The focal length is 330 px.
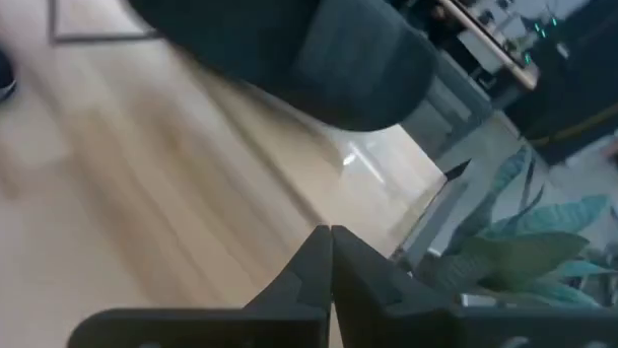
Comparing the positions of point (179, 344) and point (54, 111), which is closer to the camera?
point (179, 344)

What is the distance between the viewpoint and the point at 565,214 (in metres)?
0.340

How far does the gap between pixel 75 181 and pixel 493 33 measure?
8.792 feet

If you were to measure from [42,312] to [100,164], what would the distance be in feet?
0.454

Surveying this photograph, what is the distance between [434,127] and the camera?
2815 millimetres

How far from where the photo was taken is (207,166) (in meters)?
0.384

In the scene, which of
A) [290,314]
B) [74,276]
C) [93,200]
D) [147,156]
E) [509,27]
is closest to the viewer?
[290,314]

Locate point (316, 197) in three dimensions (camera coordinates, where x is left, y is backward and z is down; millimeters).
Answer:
(-9, -456, 32)

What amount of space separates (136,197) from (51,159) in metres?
0.078

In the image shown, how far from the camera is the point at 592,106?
3404 mm

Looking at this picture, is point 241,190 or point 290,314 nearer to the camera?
point 290,314

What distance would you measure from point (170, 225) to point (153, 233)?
0.060 feet

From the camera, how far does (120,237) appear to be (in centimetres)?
28.7

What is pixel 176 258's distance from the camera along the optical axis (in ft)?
0.999

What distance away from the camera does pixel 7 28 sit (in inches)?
13.43

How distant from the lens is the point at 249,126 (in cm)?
46.2

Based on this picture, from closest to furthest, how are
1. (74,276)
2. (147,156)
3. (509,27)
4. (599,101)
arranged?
(74,276) < (147,156) < (509,27) < (599,101)

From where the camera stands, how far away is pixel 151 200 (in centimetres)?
32.3

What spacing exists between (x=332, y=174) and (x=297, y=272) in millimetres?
437

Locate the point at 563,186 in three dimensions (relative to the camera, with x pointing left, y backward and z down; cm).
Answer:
(-285.3, -371.6, 13.7)

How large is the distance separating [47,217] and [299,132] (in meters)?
0.339

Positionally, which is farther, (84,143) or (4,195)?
(84,143)

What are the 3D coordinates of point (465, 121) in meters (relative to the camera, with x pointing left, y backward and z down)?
(-1.151, -2.454, -0.389)
